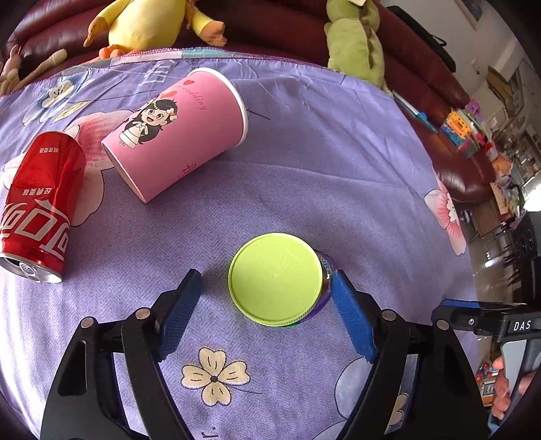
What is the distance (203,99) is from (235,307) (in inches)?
5.10

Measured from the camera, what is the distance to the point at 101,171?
0.13 meters

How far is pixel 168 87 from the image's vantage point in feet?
0.65

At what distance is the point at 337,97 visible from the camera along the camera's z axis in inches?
11.49

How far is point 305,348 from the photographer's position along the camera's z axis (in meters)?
0.12

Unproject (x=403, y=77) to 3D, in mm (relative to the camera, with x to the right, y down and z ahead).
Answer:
(737, -753, 712)

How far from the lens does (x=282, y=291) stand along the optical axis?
0.11 m

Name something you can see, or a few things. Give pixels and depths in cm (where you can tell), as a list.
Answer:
- dark red sofa (422, 74)
- pink paper cup (176, 135): 10.4 cm
- red cola can (40, 206)
- purple flowered cloth (304, 189): 17.9 cm
- lime-green lid (275, 278): 11.5 cm
- green plush dinosaur (358, 44)

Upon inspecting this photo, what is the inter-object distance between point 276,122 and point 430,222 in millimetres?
246

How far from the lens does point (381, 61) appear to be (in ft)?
1.48

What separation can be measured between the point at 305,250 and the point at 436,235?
240mm

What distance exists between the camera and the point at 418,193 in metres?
0.25

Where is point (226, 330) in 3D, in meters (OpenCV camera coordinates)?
(-0.023, 0.067, 0.112)

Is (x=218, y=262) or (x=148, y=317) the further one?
(x=218, y=262)

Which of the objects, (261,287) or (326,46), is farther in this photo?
(326,46)

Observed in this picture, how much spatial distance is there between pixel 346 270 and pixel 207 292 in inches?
4.25

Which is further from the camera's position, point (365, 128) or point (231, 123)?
point (365, 128)

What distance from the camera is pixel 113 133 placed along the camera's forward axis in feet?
0.30
